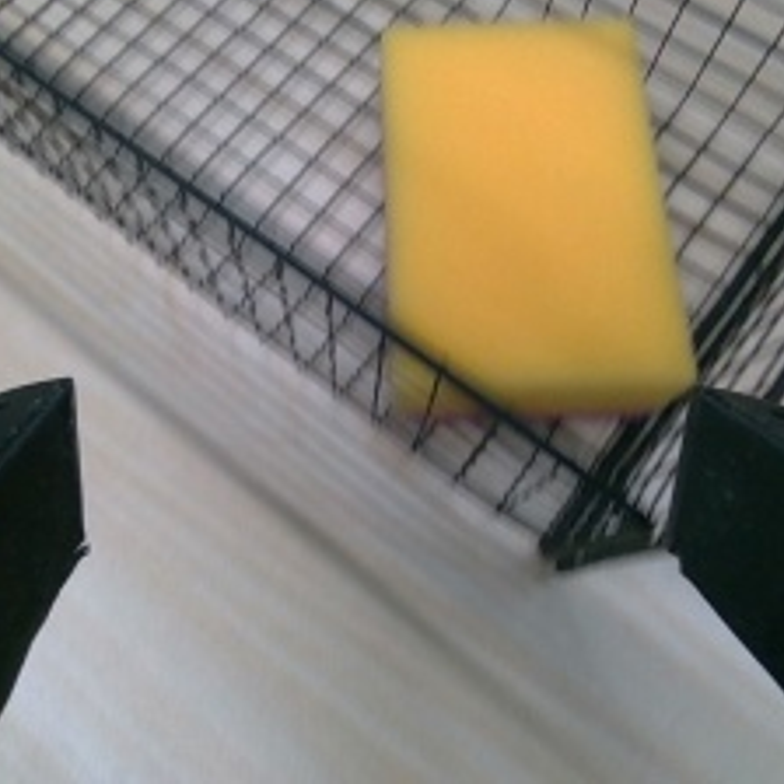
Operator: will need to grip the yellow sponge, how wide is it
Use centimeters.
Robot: The yellow sponge: about 6.9 centimeters.
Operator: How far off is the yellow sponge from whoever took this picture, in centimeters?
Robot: Depth: 18.8 centimeters.
